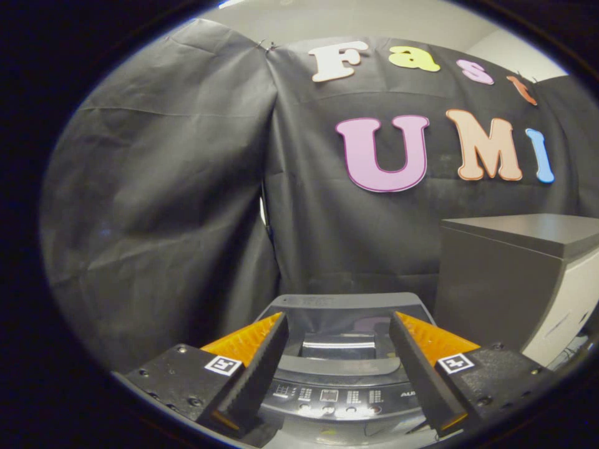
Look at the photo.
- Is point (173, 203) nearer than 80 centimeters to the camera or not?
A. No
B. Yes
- B
